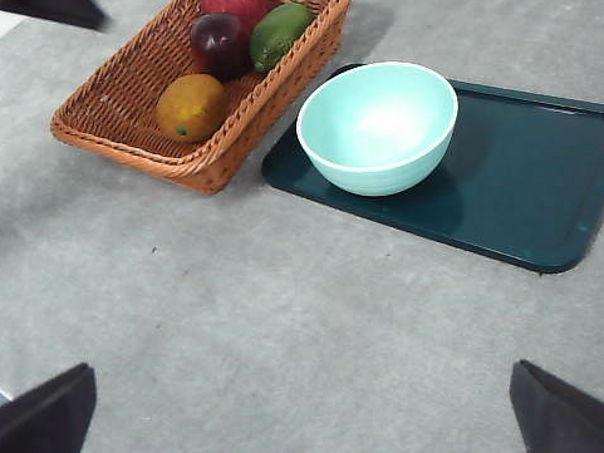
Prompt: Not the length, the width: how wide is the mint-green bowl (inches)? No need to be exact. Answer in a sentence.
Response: It's about 5 inches across.

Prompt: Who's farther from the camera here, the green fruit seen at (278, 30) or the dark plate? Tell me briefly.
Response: The green fruit.

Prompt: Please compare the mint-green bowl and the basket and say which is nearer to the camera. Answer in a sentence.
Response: The mint-green bowl is closer to the camera.

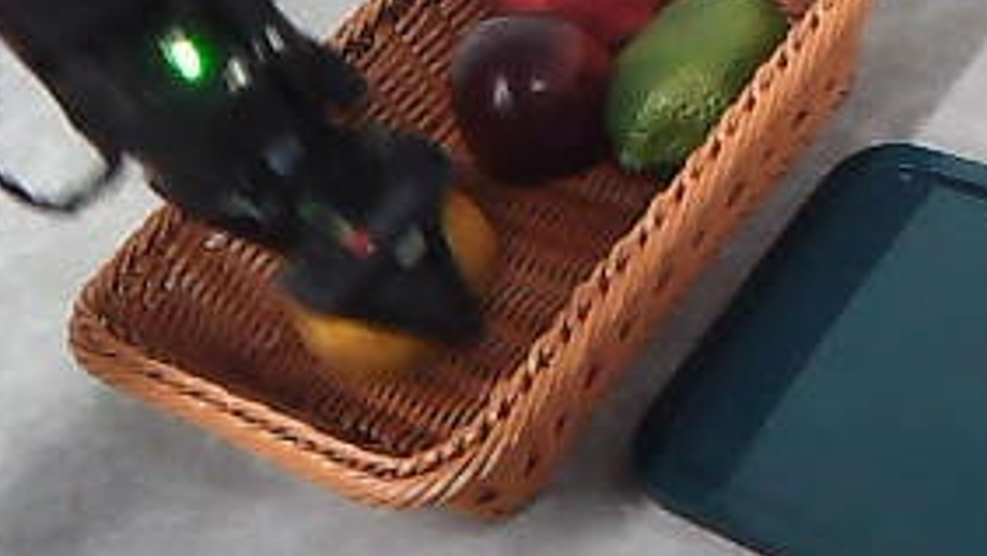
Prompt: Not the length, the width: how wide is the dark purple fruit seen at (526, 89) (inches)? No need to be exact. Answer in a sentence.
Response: It's about 2 inches across.

